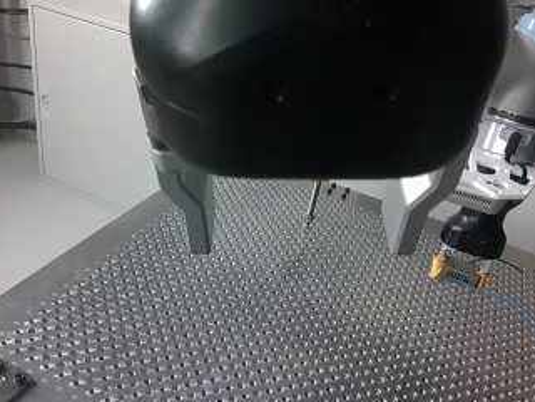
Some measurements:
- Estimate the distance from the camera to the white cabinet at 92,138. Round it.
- 73 in
